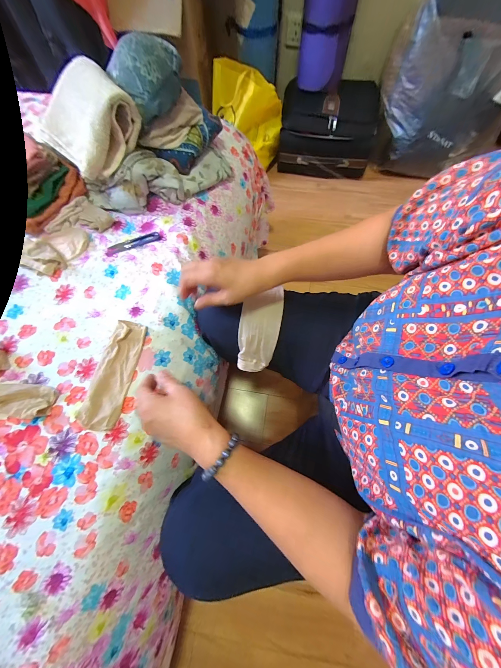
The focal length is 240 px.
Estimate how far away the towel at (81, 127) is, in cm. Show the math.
Endpoints: (56, 83), (134, 149)
Physical size ≈ 18.4 cm
Size in the image = sqrt((134 - 56)^2 + (149 - 83)^2) = 102 px
Depth = focal length * physical size / size in the image = 240 * 18.4 / 102 = 43.3 cm
